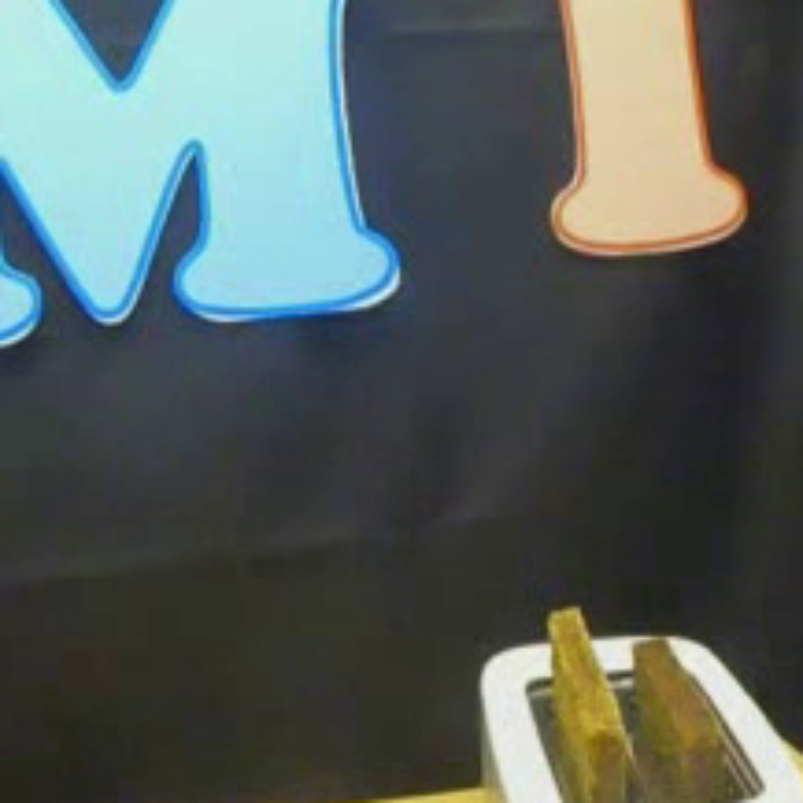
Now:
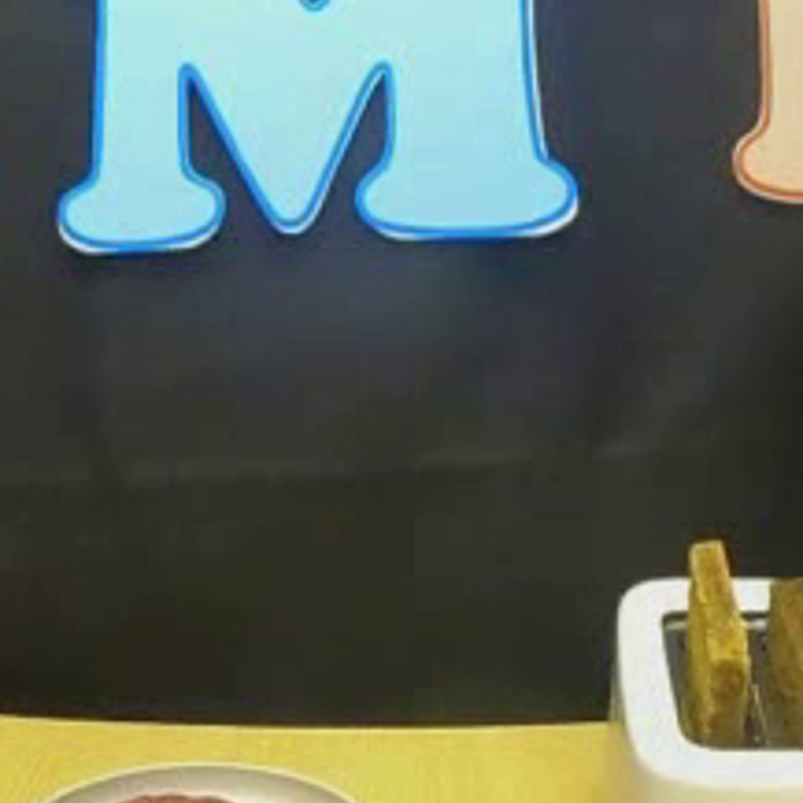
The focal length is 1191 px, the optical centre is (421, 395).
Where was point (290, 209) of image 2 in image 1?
[108, 297]
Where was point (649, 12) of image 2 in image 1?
[459, 73]
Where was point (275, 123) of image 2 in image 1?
[88, 209]
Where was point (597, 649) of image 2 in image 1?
[463, 724]
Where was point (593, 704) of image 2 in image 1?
[467, 781]
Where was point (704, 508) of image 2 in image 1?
[550, 571]
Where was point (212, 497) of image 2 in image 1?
[51, 595]
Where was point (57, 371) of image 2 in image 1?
out of view
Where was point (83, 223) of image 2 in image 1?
out of view
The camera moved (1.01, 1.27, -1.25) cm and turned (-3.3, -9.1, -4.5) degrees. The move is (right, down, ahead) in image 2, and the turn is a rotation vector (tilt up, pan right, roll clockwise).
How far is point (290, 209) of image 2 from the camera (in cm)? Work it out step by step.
Same point in image 1: (108, 297)
Lens distortion: too large to triangulate
Depth ≈ 79.2 cm
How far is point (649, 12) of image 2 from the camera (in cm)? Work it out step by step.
Same point in image 1: (459, 73)
Lens distortion: too large to triangulate
Depth ≈ 79.5 cm
